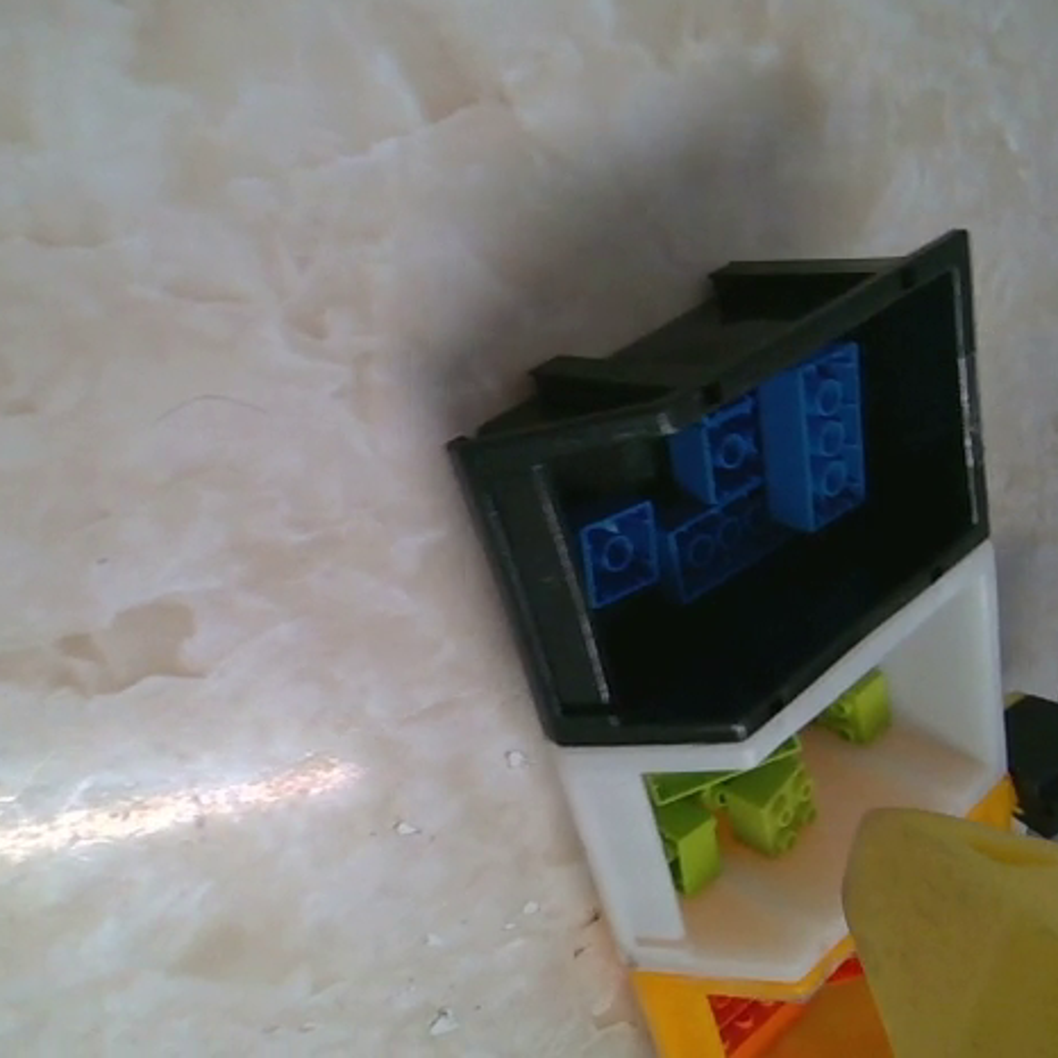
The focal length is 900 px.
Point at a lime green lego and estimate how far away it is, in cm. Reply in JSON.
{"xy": [857, 716], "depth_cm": 40.1}
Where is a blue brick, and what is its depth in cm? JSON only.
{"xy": [716, 455], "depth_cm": 33.0}
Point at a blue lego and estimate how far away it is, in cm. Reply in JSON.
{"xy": [811, 432], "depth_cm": 32.4}
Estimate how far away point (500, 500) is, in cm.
28.0
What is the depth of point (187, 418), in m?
0.258
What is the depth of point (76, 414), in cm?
24.3
